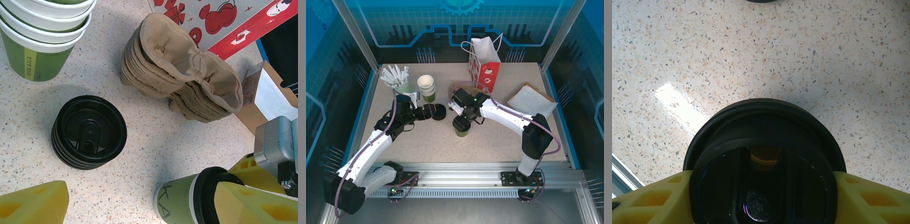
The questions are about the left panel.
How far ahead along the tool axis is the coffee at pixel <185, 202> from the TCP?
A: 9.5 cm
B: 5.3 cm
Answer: A
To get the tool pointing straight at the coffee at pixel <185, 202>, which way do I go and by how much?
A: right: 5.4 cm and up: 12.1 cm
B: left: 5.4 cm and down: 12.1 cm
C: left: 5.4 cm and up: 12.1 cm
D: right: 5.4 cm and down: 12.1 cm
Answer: D
